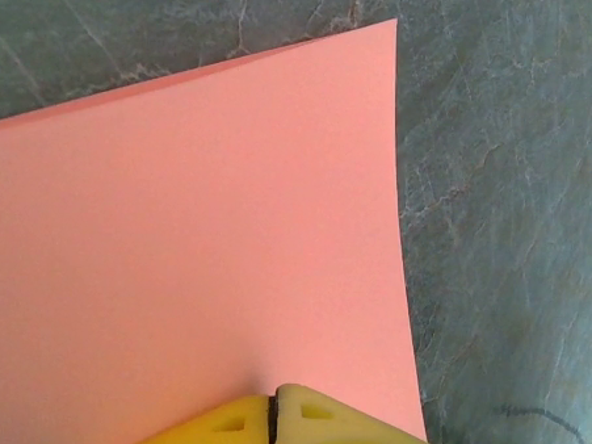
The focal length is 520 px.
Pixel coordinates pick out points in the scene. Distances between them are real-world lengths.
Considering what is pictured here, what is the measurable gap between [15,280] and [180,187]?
0.03 m

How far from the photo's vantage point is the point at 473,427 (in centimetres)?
18.5

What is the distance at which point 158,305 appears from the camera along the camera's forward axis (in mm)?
75

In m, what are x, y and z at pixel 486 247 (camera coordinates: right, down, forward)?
(0.063, 0.009, 0.173)

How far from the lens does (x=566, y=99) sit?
0.728 ft

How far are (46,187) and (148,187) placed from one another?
14mm

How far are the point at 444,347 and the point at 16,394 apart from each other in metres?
0.12

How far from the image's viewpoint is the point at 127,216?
0.07 metres

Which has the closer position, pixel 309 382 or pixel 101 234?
pixel 101 234

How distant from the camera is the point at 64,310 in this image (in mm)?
64

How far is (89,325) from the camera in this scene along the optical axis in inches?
2.63

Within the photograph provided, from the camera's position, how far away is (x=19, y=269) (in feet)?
0.19

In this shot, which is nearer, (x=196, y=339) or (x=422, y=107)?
(x=196, y=339)

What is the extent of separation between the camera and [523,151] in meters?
0.19

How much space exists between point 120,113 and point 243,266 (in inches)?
1.29

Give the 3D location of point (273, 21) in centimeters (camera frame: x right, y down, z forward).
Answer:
(-0.4, -3.4, 8.7)

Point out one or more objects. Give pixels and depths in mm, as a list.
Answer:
- sheet (163,250): 74 mm

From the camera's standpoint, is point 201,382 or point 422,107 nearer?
point 201,382
